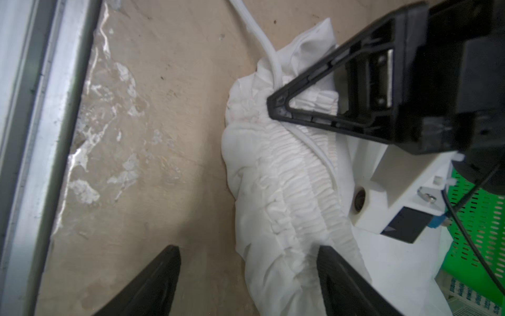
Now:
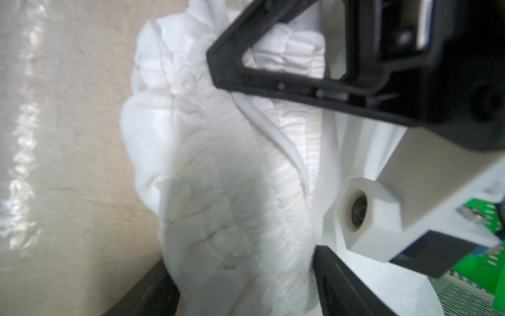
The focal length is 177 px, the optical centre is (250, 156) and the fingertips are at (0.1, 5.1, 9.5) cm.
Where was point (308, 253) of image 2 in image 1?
[330, 223]
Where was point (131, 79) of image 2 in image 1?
[225, 115]
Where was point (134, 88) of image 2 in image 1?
[227, 120]
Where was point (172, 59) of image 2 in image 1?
[246, 102]
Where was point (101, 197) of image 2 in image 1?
[214, 172]
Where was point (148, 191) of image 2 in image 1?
[234, 179]
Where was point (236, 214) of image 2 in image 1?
[284, 193]
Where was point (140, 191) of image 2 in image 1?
[229, 179]
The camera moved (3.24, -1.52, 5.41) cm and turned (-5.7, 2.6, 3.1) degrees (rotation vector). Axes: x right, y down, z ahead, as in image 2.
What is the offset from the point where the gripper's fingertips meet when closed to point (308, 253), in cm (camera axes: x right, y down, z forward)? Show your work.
Match in image 1: (330, 223)
Lens distortion: small
Without the rotation = (330, 223) rotated by (5.7, -2.6, -3.1) degrees = (321, 199)
Shift in y = 199 - 253 = -54 px
Pixels from centre = 199 - 156 = 43 px
Depth = (focal length * move down - pixels from centre * move ahead) / shift = (177 * (-1.52) - 43 * 5.41) / (-54) = (-269.04 - 232.63) / (-54) = -501.67 / (-54) = 9.3 cm
Right of the camera ≈ 3.1 cm
Down from the camera ≈ 4.7 cm
Offset = (right, down, depth) - fingertips = (3.1, 4.7, 9.3) - (0.1, 5.1, 9.5) = (3.0, -0.4, -0.2) cm
Between the fingers? maybe
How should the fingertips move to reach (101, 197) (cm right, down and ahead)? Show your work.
Match in image 1: (214, 172)
Lens distortion: small
Without the rotation = (214, 172) rotated by (5.7, -2.6, -3.1) degrees = (206, 157)
Shift in x = 206 - 101 = 105 px
Pixels from centre = 206 - 250 = -44 px
Depth = (focal length * move right - pixels from centre * move ahead) / shift = (177 * 3.24 - (-44) * 5.41) / 105 = (573.48 - (-238.04)) / 105 = 811.52 / 105 = 7.7 cm
Right of the camera ≈ -6.5 cm
Down from the camera ≈ 1.6 cm
Offset = (right, down, depth) - fingertips = (-6.5, 1.6, 7.7) - (0.1, 5.1, 9.5) = (-6.6, -3.5, -1.8) cm
Between the fingers? no
